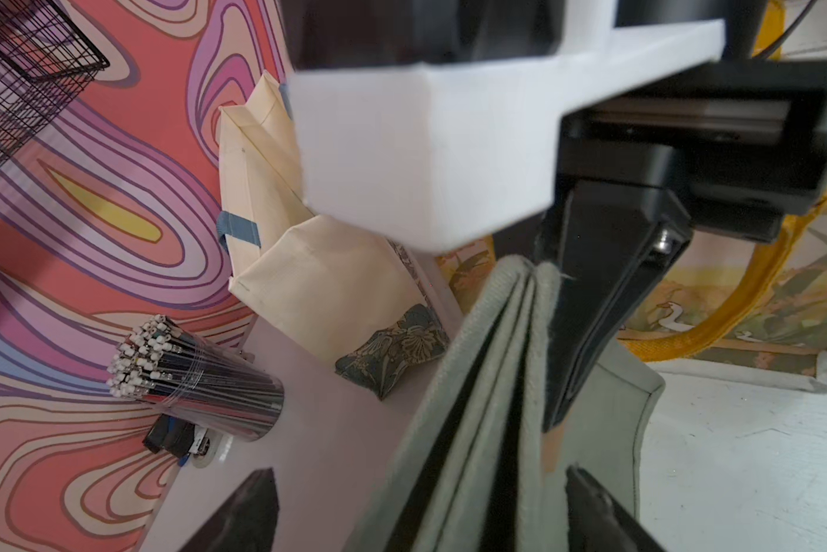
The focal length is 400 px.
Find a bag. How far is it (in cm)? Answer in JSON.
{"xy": [337, 286], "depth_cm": 34.6}
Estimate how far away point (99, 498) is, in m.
0.50
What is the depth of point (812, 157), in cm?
8.9
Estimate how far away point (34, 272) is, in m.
0.45
